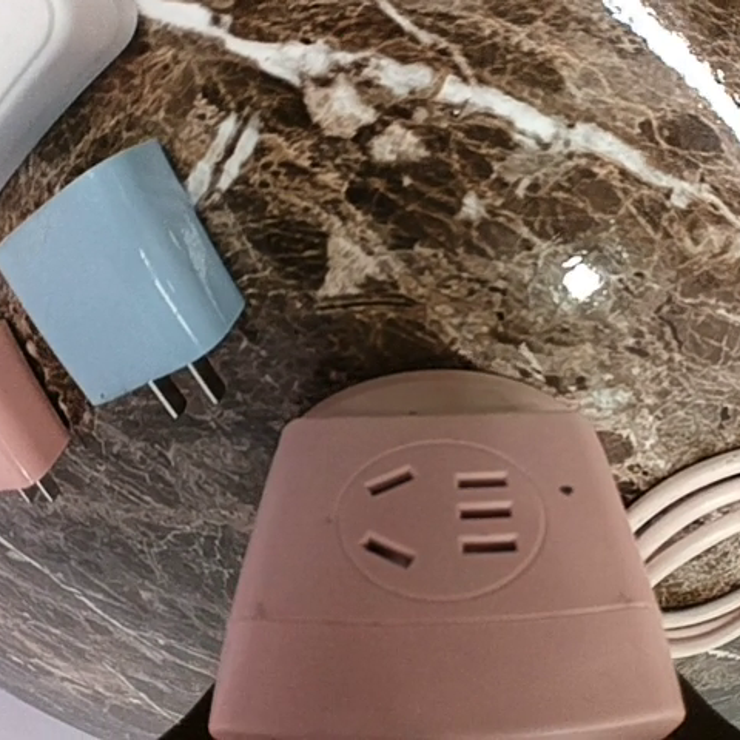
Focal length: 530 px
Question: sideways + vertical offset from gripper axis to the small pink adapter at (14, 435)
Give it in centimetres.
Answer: 11.9 centimetres to the left and 2.6 centimetres up

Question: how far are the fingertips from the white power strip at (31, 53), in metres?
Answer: 0.131 metres

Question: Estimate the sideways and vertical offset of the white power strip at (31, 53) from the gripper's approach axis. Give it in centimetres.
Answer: 6.9 centimetres to the left and 11.1 centimetres up

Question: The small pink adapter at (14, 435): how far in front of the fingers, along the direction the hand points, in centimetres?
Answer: 3.1 centimetres

